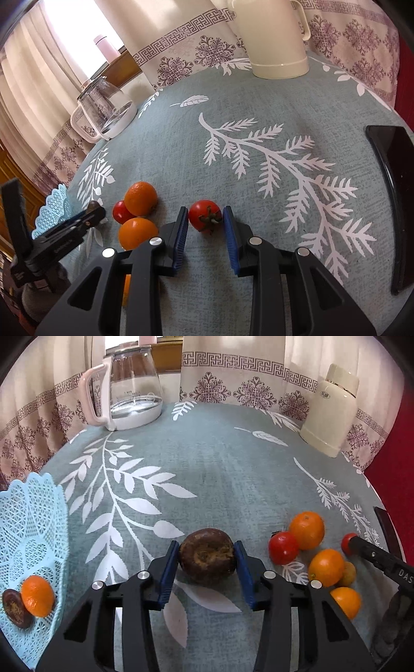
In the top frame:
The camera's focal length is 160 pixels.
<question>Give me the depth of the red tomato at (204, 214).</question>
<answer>11.4cm.</answer>
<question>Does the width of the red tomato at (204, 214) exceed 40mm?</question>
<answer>No.</answer>
